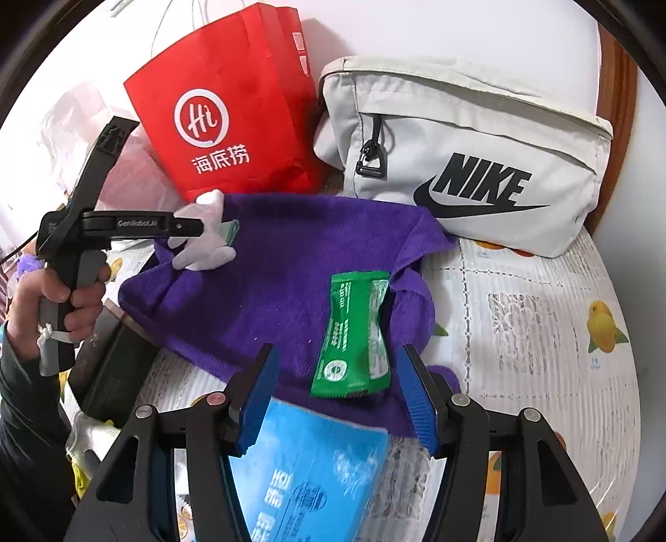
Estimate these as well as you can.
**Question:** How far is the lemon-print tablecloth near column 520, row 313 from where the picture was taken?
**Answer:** approximately 7.6 in

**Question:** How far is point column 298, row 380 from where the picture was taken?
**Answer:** approximately 7.3 in

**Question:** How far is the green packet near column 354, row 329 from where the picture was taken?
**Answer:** approximately 7.4 in

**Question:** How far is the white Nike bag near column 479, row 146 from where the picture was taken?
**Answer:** approximately 7.0 in

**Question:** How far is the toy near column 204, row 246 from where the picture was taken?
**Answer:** approximately 10.1 in

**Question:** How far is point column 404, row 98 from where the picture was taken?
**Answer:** approximately 7.0 in

